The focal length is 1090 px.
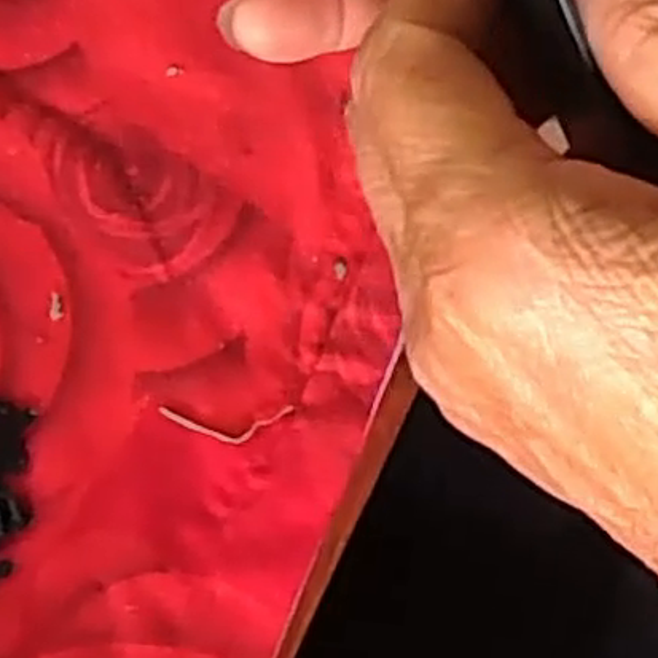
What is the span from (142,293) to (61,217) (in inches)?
1.13

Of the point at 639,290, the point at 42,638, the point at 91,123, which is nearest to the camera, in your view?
the point at 639,290

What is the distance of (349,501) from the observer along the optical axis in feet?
0.831

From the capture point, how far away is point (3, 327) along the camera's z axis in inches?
10.42

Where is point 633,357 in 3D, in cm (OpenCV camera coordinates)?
(4.0, 0.4, 14.4)

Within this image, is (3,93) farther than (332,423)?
Yes

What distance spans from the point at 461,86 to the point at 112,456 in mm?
130

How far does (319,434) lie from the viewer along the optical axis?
0.252 m

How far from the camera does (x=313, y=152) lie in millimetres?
278

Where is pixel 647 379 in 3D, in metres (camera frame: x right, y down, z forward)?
(0.042, 0.007, 0.144)

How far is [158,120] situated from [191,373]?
68 mm

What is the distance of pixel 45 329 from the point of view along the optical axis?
264mm

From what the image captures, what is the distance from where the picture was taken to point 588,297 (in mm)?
144

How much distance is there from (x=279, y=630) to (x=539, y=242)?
13.0 centimetres

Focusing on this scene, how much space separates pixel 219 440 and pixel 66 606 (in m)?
0.050

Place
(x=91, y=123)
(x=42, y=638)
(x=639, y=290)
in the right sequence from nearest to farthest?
(x=639, y=290) < (x=42, y=638) < (x=91, y=123)

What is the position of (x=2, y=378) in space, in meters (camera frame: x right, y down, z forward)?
(-0.078, 0.012, 0.260)

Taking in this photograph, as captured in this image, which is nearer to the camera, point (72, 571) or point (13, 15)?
point (72, 571)

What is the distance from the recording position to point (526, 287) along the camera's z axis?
5.78 inches

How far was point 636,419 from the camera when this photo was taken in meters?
0.147

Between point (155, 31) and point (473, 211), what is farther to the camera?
point (155, 31)

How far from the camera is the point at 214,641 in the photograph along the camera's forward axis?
240mm
